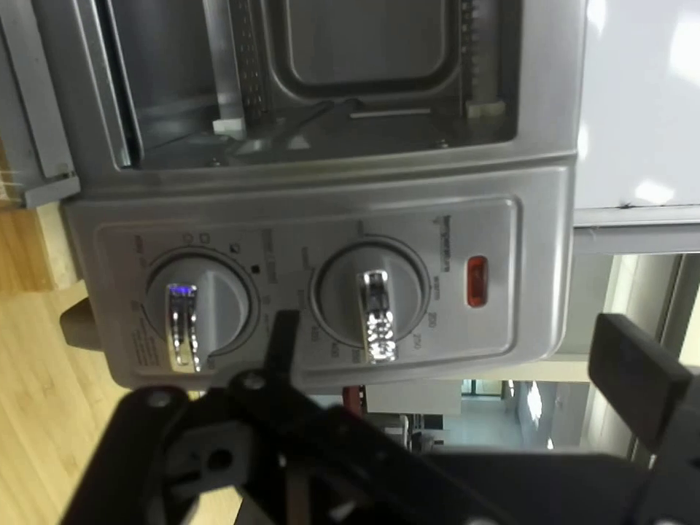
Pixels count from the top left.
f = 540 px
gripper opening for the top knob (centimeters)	3.8
